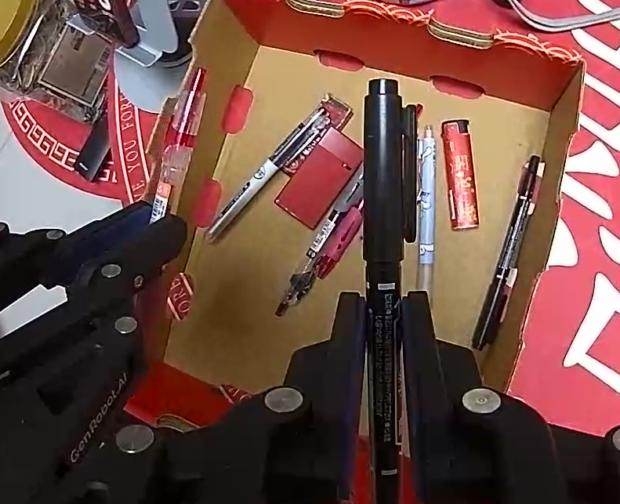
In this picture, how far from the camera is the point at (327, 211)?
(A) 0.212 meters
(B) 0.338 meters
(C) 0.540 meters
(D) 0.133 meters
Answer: B
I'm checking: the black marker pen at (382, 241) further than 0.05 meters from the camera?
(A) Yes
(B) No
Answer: A
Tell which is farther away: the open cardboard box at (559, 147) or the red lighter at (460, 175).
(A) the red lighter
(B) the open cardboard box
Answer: A
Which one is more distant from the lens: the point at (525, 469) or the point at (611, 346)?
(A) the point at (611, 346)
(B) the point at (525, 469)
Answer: A
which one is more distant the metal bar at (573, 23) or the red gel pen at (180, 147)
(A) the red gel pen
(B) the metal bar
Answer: B
